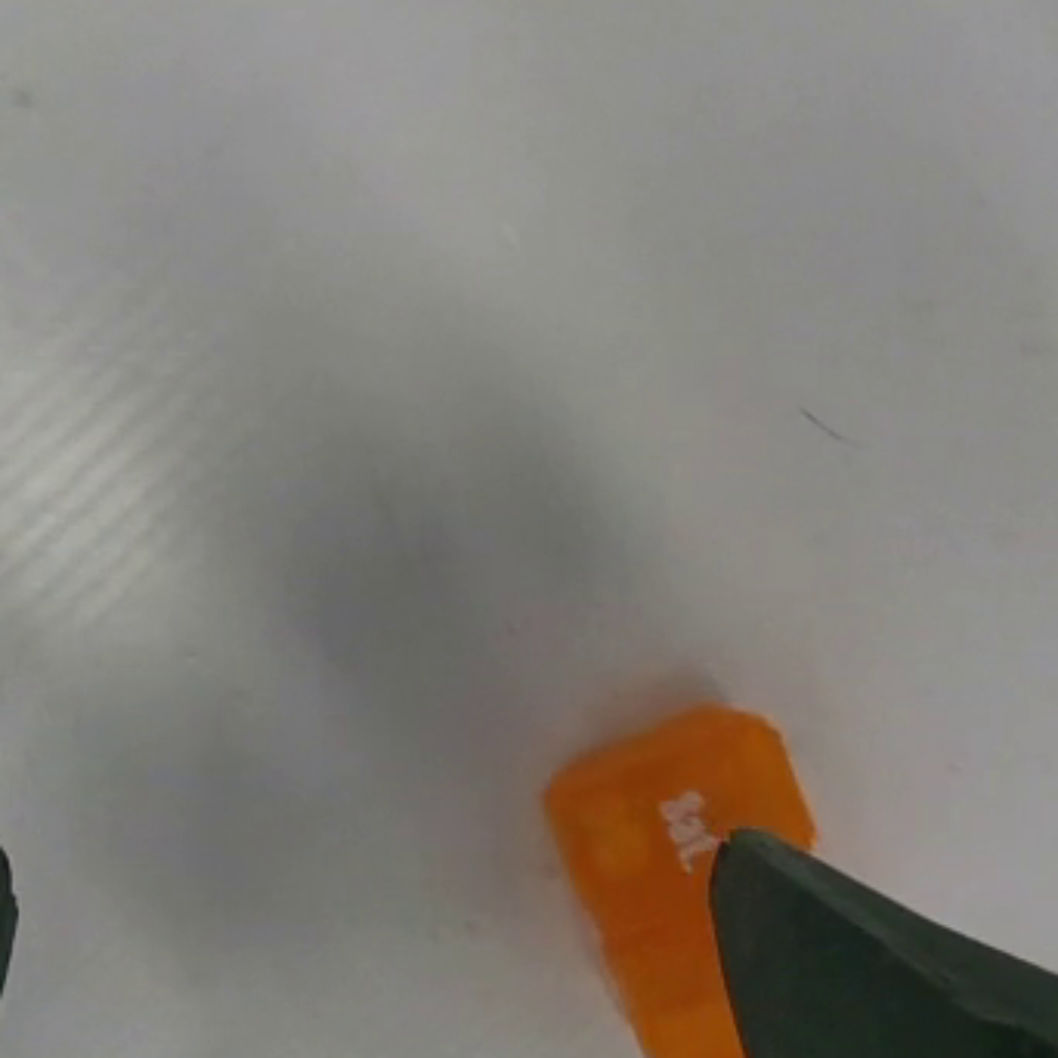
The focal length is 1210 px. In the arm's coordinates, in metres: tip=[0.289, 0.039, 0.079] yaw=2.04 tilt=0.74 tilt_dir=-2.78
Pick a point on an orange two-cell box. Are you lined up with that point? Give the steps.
Orange two-cell box: at (675, 873)
Where the gripper would land, going straight down: (332, 760)
Error right in the image ≈ 0.056 m
Error up in the image ≈ -0.016 m
Image right, in the arm's axes = (cos(yaw), sin(yaw)) = (cos(2.04), sin(2.04)) = (-0.452, 0.892)
Image up, in the arm's axes = (-sin(yaw), cos(yaw)) = (-0.892, -0.452)
Move = error right * image right + error up * image up = 0.056 * (-0.452, 0.892) + (-0.016) * (-0.892, -0.452) = (-0.011, 0.057) m
New position = tip + move = (0.289, 0.039) + (-0.011, 0.057) = (0.278, 0.096) m
Length of the move = sqrt((-0.011)^2 + 0.057^2) = 0.058 m
Lined up (within 0.02 m)? 0.058 >= 0.02, so no
